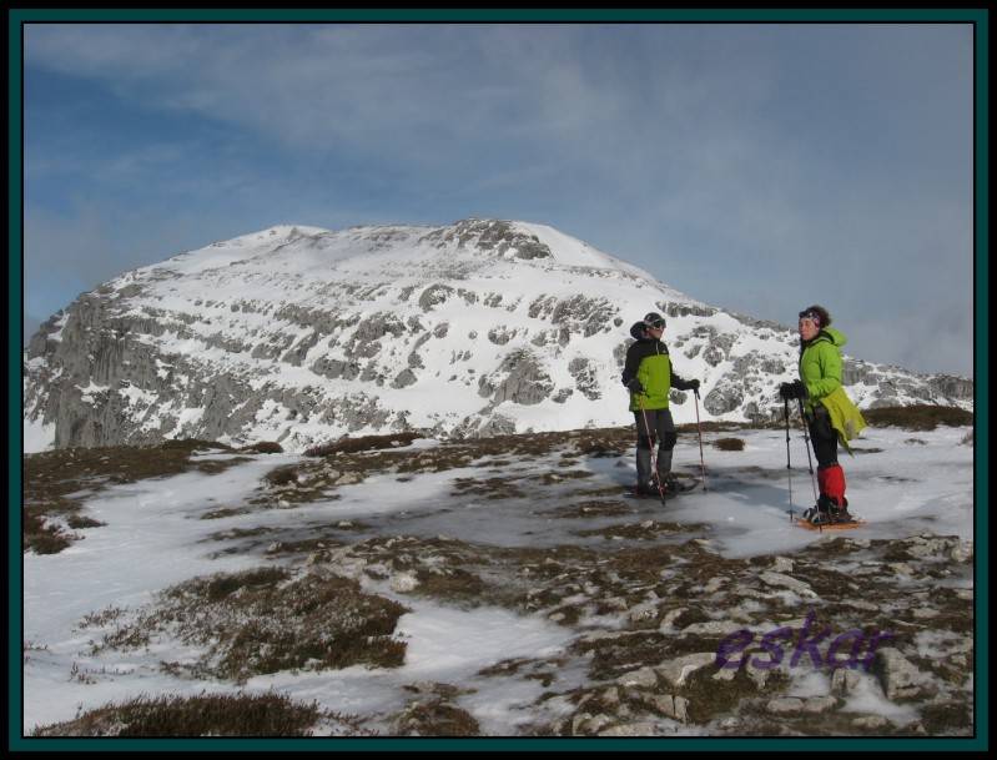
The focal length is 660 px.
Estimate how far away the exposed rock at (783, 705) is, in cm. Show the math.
Edge pixels: (766, 706), (805, 704)
True size ≈ 32.6 cm
Size in pixels = √((805 − 766)² + (706 − 704)²) = 39 px
Distance = focal length × true size ÷ size in pixels = 660 × 32.6 ÷ 39 = 551.7 cm
